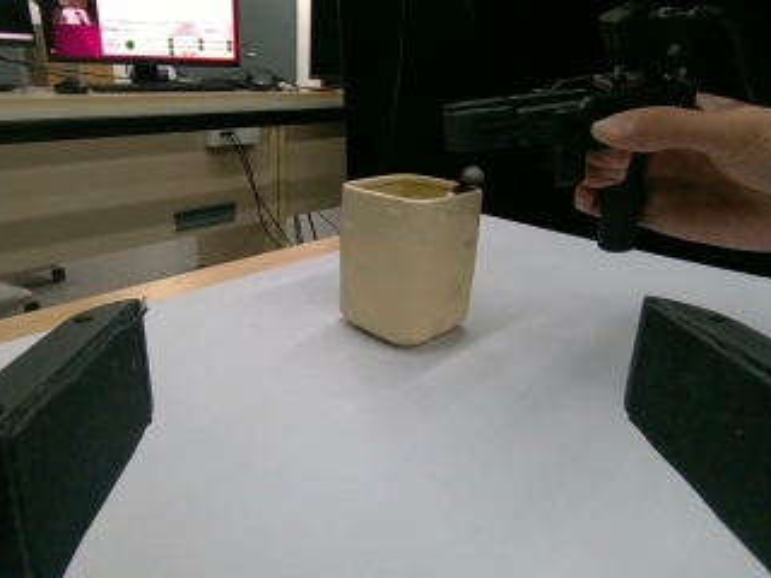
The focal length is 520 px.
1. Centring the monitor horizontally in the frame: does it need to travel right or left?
right
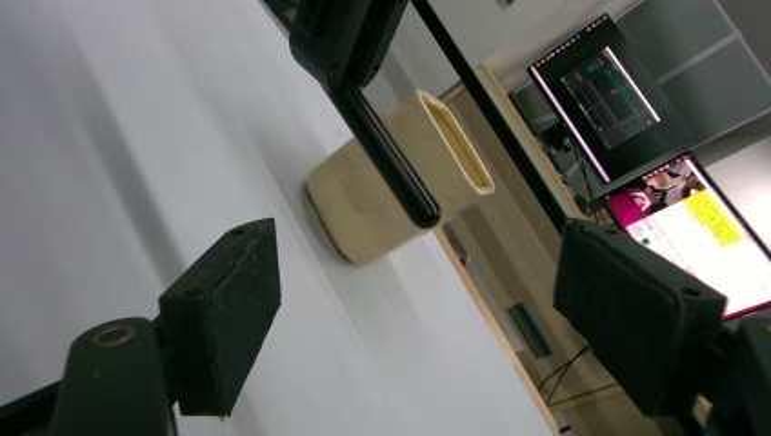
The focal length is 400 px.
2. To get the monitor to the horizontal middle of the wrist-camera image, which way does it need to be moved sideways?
left
